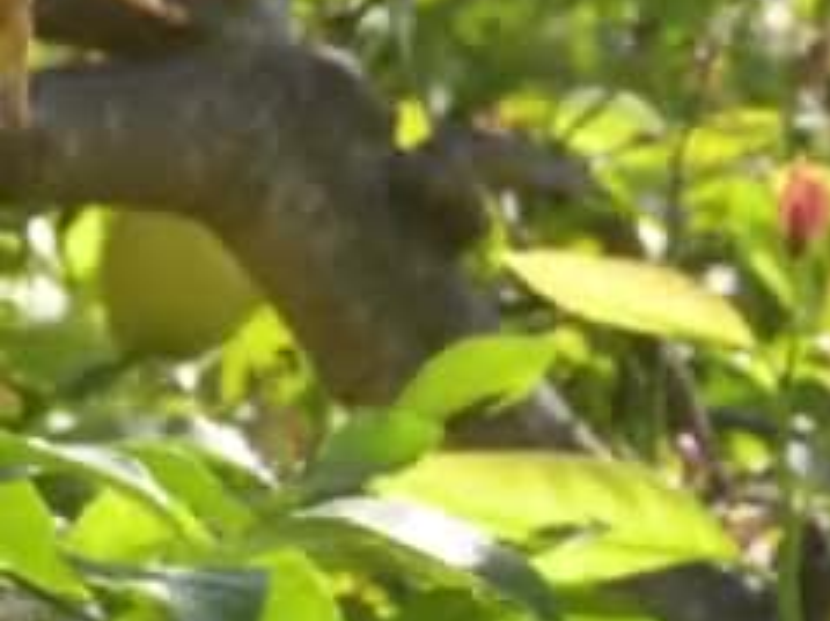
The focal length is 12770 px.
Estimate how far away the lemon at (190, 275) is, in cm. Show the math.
Edge pixels: (98, 290), (259, 291)
Physical size ~ 3.7 cm
Size in the image = sqrt((259 - 98)**2 + (291 - 290)**2) = 161 px
Depth = focal length * physical size / size in the image = 12770 * 3.7 / 161 = 293.5 cm
